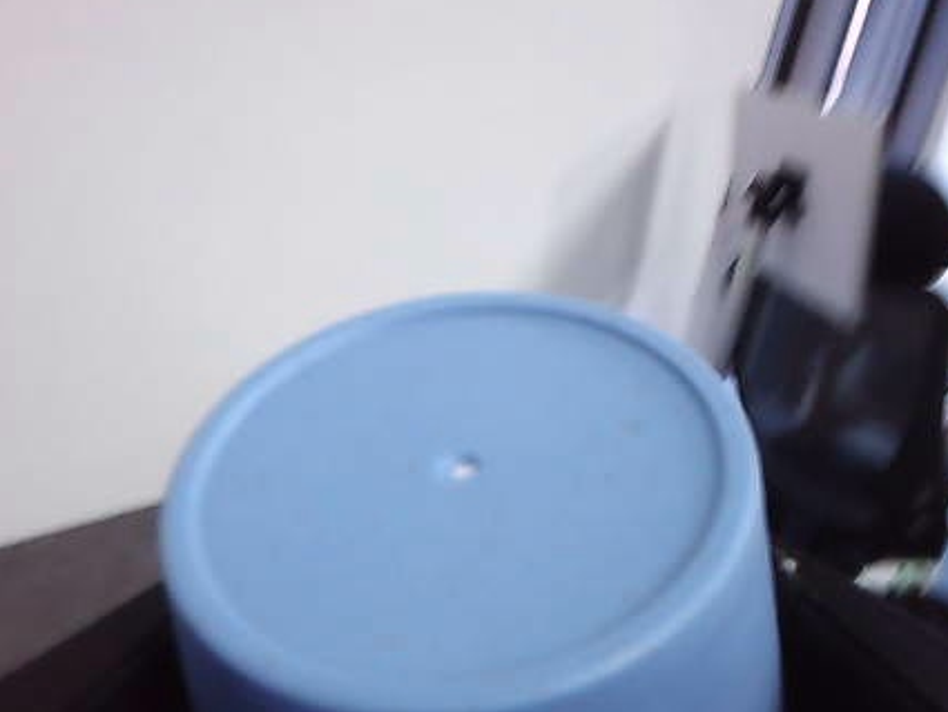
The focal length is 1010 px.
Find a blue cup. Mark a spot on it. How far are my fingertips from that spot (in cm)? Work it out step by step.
Where the fingertips would meet: pixel (495, 572), depth: about 13.3 cm
Blue cup: pixel (467, 568), depth: about 8.6 cm
Ahead = object depth - fingertip depth = 8.6 - 13.3 = -4.7 cm
Right of the fingertips: about -0.2 cm
Down from the fingertips: about -1.0 cm
Total distance = sqrt(ahead^2 + right^2 + down^2) = sqrt((-4.7)^2 + (-0.2)^2 + (-1.0)^2) = 4.8 cm
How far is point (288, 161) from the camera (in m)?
0.804
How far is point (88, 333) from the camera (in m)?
0.722
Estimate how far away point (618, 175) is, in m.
1.174
